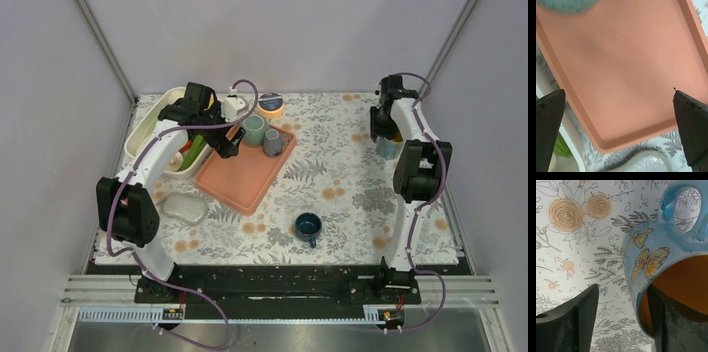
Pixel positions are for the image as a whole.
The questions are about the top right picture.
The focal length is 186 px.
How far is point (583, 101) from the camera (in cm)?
31.0
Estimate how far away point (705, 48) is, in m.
0.268
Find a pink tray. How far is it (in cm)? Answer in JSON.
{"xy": [695, 51], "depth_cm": 29.0}
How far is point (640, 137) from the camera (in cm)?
29.7
